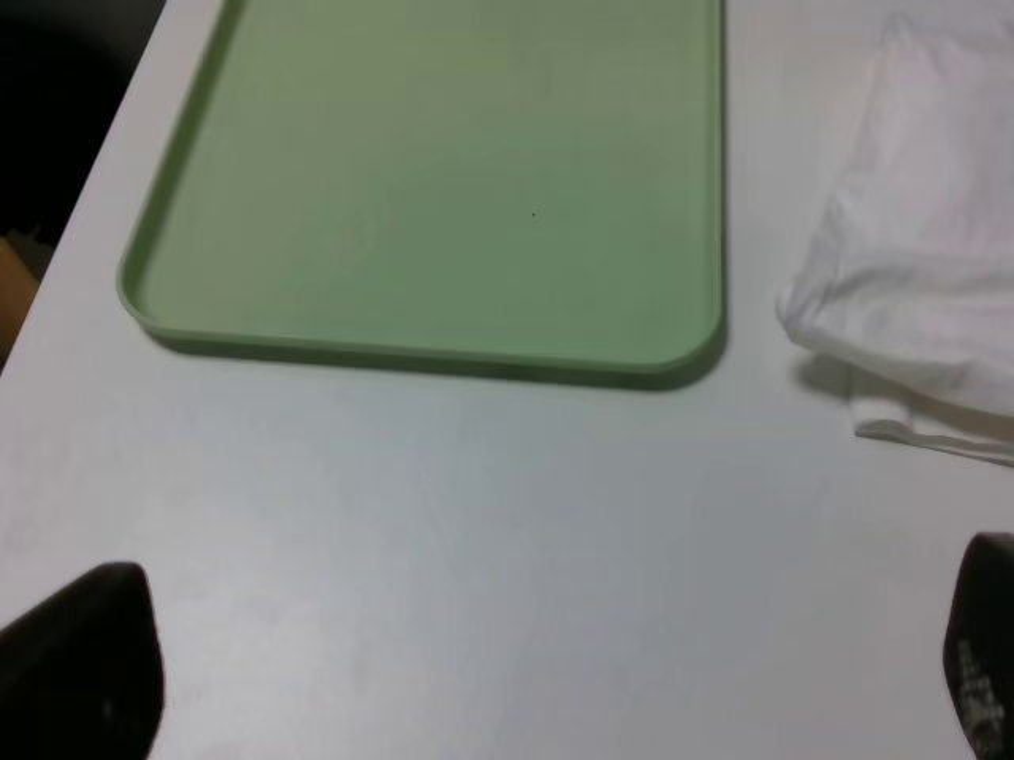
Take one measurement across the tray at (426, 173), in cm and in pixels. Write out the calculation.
True size ≈ 26.3 cm
Edge pixels: (151, 194), (721, 194)
Size in pixels = 721 - 151 = 570 px
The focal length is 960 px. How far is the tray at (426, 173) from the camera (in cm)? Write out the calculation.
Distance = focal length · true size / size in pixels = 960 · 26.3 / 570 = 44.3 cm
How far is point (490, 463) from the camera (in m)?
0.39
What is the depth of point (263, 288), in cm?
42.6
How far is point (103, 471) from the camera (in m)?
0.39
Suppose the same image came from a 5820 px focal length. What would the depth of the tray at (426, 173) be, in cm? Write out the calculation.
Distance = focal length · true size / size in pixels = 5820 · 26.3 / 570 = 268.5 cm
